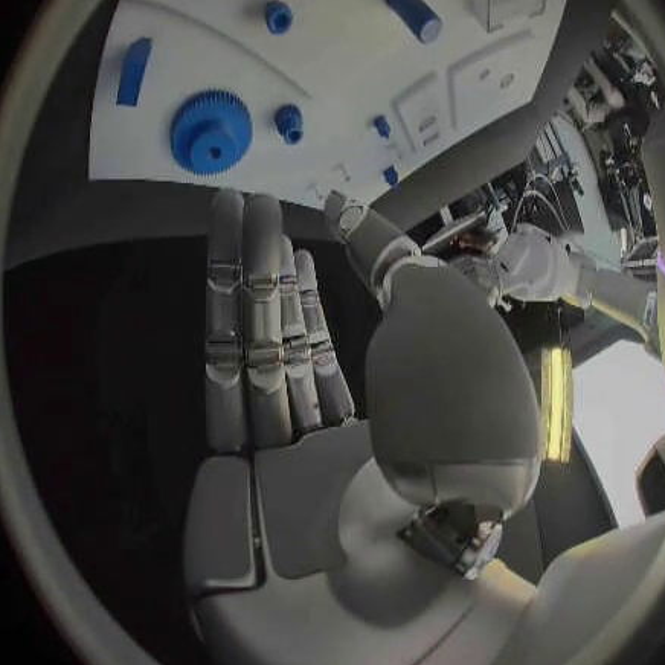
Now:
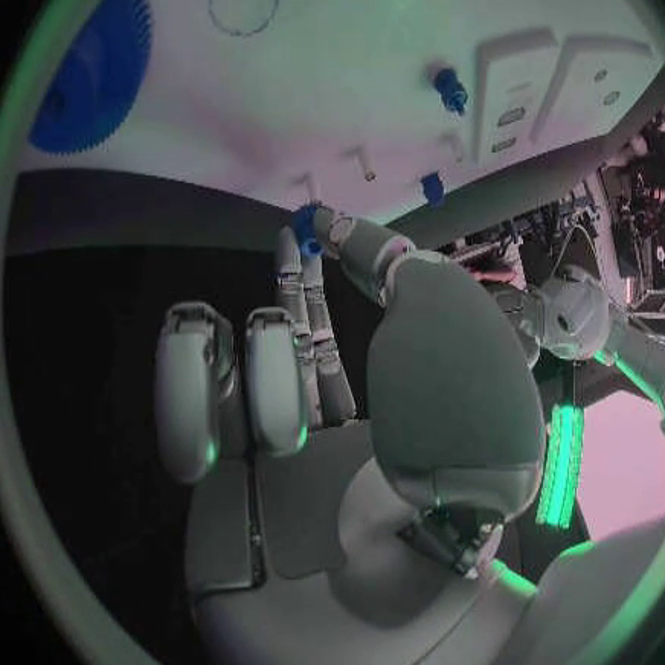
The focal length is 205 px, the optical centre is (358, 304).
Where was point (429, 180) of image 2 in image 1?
[388, 172]
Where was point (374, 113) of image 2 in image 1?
[345, 146]
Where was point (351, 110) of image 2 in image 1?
[333, 148]
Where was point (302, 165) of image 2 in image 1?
[310, 178]
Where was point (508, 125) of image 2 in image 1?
[428, 127]
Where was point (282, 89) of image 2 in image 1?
[302, 146]
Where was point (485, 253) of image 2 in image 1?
[473, 224]
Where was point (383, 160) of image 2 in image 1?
[355, 167]
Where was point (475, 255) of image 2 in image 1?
[463, 227]
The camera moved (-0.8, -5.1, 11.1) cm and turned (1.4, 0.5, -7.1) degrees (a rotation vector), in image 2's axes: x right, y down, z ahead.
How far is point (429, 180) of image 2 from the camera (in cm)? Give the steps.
Match in image 1: (388, 172)
Lens distortion: too large to triangulate
Depth by eye: about 17.7 cm
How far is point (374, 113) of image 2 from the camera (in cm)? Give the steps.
Match in image 1: (345, 146)
Lens distortion: too large to triangulate
Depth by eye: about 9.8 cm
